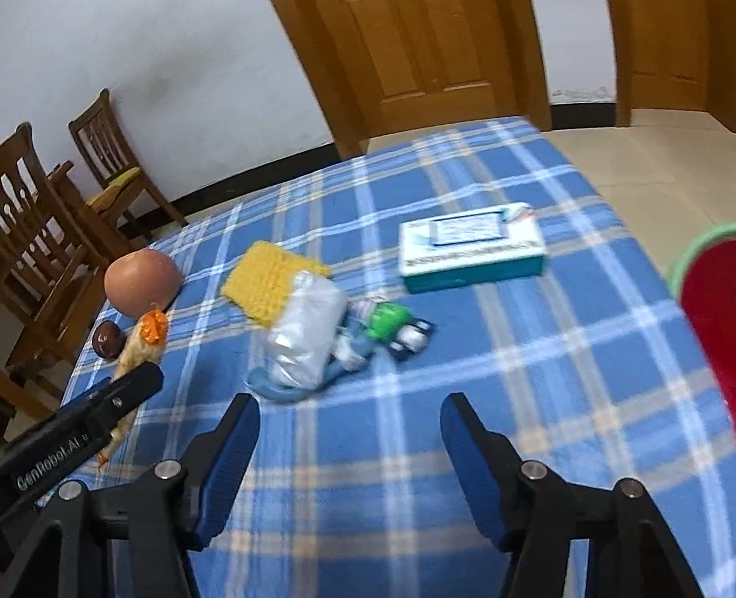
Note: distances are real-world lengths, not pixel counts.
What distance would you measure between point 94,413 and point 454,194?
27.7 centimetres

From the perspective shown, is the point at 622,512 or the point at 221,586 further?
the point at 221,586

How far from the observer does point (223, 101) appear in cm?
135.9

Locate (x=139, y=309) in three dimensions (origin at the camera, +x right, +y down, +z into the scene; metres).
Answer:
(-0.211, 0.008, 0.286)

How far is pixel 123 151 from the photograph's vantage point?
1.400 metres

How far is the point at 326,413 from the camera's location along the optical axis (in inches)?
7.42

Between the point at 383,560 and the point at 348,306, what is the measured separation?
154 millimetres

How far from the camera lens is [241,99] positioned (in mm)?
1361

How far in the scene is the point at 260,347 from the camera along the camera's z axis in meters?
0.235

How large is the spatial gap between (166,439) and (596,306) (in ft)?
0.934

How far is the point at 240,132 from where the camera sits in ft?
4.888

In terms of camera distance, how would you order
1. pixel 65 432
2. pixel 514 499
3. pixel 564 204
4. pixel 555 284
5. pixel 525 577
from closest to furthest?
pixel 525 577
pixel 514 499
pixel 65 432
pixel 555 284
pixel 564 204

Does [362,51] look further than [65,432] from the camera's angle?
Yes

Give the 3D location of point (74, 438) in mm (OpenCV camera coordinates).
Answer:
(-111, 53, 95)

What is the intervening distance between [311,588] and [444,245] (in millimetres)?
202

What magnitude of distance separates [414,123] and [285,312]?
5.550 feet

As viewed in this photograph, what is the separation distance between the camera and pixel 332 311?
0.669 ft

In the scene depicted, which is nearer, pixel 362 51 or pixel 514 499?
pixel 514 499

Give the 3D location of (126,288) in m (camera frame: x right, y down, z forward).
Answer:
(-0.217, -0.011, 0.273)

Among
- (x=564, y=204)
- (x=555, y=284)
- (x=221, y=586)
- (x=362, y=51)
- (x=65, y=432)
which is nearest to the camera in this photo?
(x=65, y=432)

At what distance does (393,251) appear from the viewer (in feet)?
0.836

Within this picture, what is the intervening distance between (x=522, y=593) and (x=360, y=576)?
11.5cm

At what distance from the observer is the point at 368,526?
0.464ft
